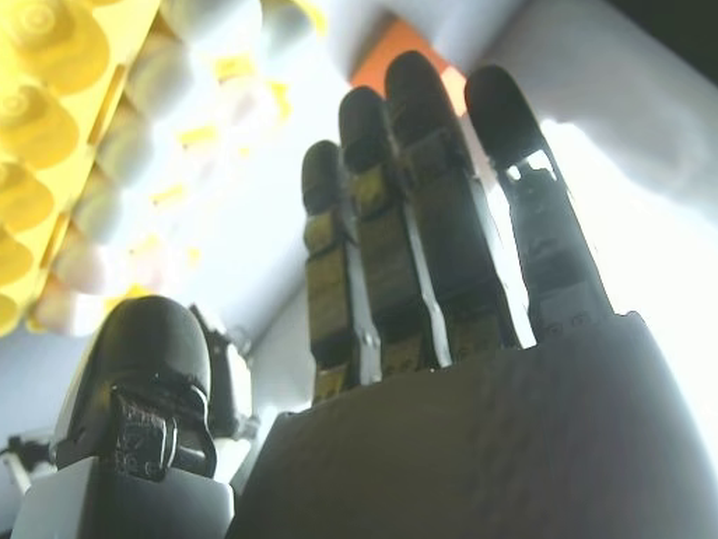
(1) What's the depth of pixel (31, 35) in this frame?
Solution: roughly 6.4 in
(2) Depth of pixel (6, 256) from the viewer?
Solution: roughly 9.4 in
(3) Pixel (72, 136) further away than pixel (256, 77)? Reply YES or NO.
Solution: NO
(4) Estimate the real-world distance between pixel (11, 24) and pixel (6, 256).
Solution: roughly 5.1 in
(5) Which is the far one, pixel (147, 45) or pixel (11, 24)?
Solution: pixel (147, 45)
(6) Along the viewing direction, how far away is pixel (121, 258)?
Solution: roughly 10.0 in
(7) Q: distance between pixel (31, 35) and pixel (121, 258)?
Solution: roughly 4.7 in
